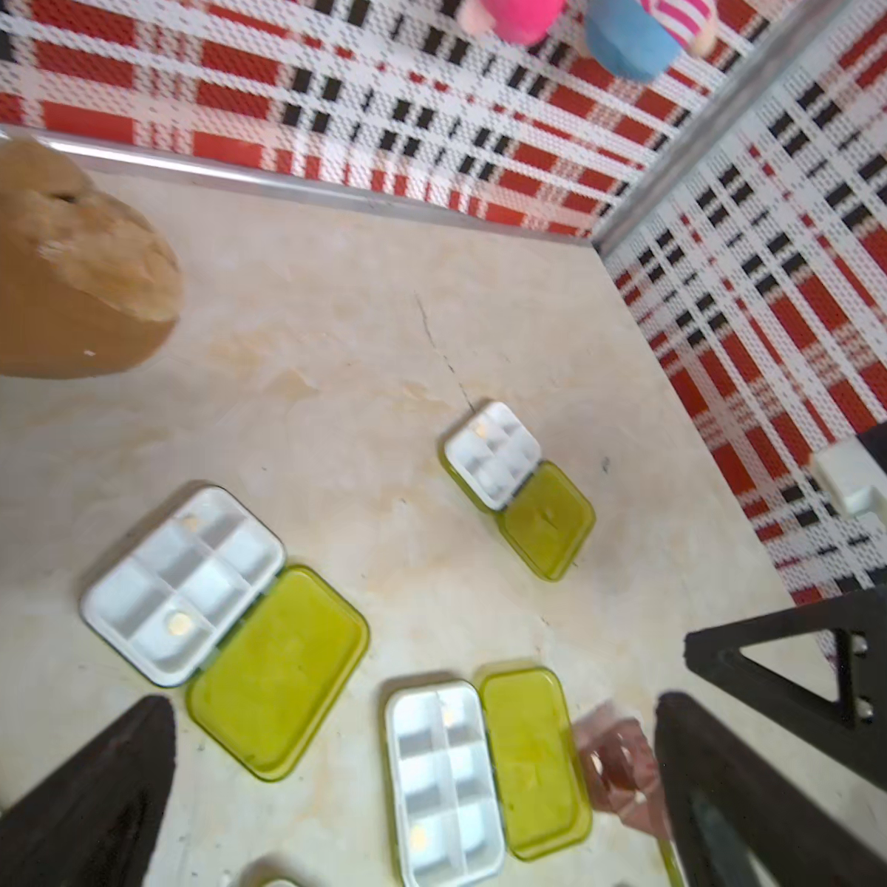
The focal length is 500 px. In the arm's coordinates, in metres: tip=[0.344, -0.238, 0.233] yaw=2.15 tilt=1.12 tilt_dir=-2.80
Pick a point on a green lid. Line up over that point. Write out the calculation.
Green lid: pixel (263, 694)
Where the gripper would land: (221, 770)
Error right in the image ≈ 0.015 m
Error up in the image ≈ 0.034 m
Image right, in the arm's axes = (cos(yaw), sin(yaw)) = (cos(2.15), sin(2.15)) = (-0.547, 0.837)
Image up, in the arm's axes = (-sin(yaw), cos(yaw)) = (-0.837, -0.547)
Move = error right · image right + error up · image up = 0.015 · (-0.547, 0.837) + 0.034 · (-0.837, -0.547) = (-0.037, -0.006) m
Goal = tip + move = (0.344, -0.238) + (-0.037, -0.006) = (0.307, -0.244) m
Length of the move = √((-0.037)² + (-0.006)²) = 0.037 m
Lined up before the move (within 0.02 m)? 0.037 ≥ 0.02, so no
